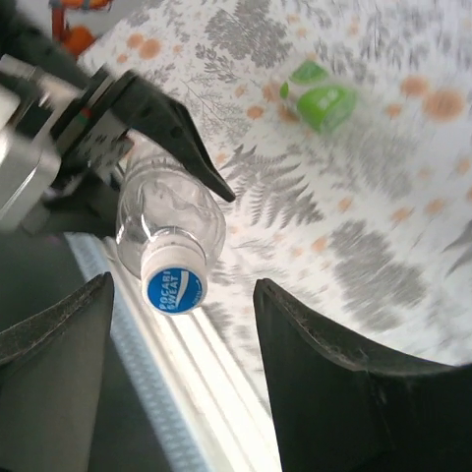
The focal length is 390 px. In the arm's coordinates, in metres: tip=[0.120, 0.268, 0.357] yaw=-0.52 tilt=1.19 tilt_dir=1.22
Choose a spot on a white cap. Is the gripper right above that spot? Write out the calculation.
White cap: at (174, 288)
Where the gripper would land: (202, 291)
Gap right in the picture ≈ -0.011 m
Gap up in the picture ≈ 0.001 m
Picture right, in the arm's axes = (cos(yaw), sin(yaw)) = (cos(-0.52), sin(-0.52)) = (0.868, -0.497)
Picture up, in the arm's axes = (-sin(yaw), cos(yaw)) = (0.497, 0.868)
Move = gap right × picture right + gap up × picture up = -0.011 × (0.868, -0.497) + 0.001 × (0.497, 0.868) = (-0.009, 0.006) m
Goal = tip + move = (0.120, 0.268) + (-0.009, 0.006) = (0.111, 0.274) m
Distance to move = √((-0.009)² + 0.006²) = 0.011 m
Lined up (within 0.02 m)? 0.011 < 0.02, so yes
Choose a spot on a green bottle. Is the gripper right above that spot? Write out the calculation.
Green bottle: at (319, 98)
Where the gripper would land: (202, 291)
Gap right in the picture ≈ 0.050 m
Gap up in the picture ≈ 0.259 m
Picture right, in the arm's axes = (cos(yaw), sin(yaw)) = (cos(-0.52), sin(-0.52)) = (0.868, -0.497)
Picture up, in the arm's axes = (-sin(yaw), cos(yaw)) = (0.497, 0.868)
Move = gap right × picture right + gap up × picture up = 0.050 × (0.868, -0.497) + 0.259 × (0.497, 0.868) = (0.172, 0.200) m
Goal = tip + move = (0.120, 0.268) + (0.172, 0.200) = (0.292, 0.468) m
Distance to move = √(0.172² + 0.200²) = 0.264 m
Lined up (within 0.02 m)? 0.264 ≥ 0.02, so no
